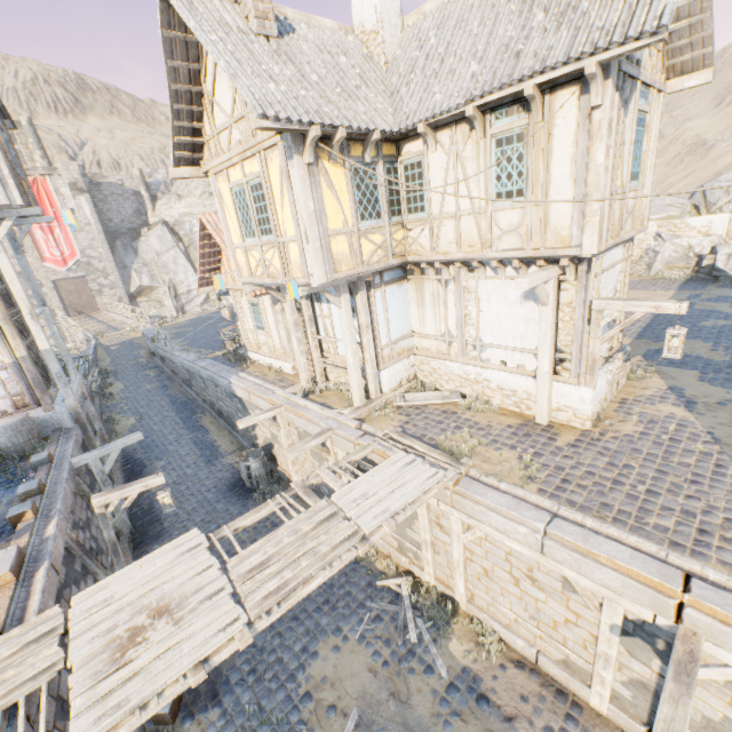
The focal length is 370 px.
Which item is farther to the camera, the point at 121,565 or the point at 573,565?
the point at 121,565

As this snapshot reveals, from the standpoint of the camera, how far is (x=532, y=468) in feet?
23.9

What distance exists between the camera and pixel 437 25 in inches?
345

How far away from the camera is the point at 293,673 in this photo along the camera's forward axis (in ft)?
25.0

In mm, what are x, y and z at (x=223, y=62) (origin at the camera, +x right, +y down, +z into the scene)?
(-2570, -5480, 6605)

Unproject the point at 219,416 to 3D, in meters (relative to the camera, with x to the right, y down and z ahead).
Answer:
(-6.97, 2.41, 17.36)

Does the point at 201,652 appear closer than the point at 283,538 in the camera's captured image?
Yes

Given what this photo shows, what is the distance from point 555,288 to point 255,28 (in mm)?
8276

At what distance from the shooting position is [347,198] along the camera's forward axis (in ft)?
27.3

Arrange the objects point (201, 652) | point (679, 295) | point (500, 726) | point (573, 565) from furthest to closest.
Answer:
1. point (679, 295)
2. point (500, 726)
3. point (573, 565)
4. point (201, 652)

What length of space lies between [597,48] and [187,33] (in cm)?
797

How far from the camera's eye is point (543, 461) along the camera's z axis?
25.2 feet

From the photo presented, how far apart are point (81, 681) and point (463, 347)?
9713 mm

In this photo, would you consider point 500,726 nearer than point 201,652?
No

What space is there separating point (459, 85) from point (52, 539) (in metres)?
12.4

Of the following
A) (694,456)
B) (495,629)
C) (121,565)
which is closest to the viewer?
(694,456)

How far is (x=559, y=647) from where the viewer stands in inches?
264

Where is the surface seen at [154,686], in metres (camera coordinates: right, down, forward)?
(-2.57, 3.90, 4.45)

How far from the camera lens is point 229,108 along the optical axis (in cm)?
821

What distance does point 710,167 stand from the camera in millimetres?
55594

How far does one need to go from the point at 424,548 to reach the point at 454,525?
60.1 inches

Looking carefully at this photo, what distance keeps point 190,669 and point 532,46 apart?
11.0m

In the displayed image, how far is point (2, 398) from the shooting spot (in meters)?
11.6
